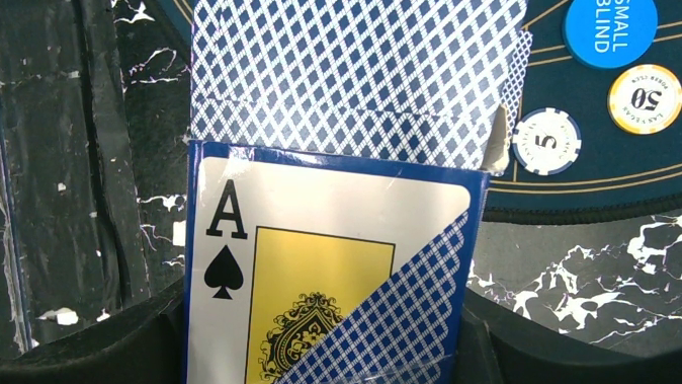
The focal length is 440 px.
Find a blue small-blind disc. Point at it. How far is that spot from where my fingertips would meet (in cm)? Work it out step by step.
Where the fingertips would meet: at (317, 269), depth ≈ 14.9 cm
Blue small-blind disc: at (612, 16), depth ≈ 25.0 cm
Forward = object depth − fingertip depth = 25.0 − 14.9 = 10.1 cm
Right of the fingertips ≈ 16.9 cm
Down from the fingertips ≈ -13.2 cm
Distance = √(forward² + right² + down²) = √(10.1² + 16.9² + (-13.2)²) = 23.7 cm
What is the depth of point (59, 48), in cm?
29.9
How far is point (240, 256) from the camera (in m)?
0.097
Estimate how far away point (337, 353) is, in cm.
9.7
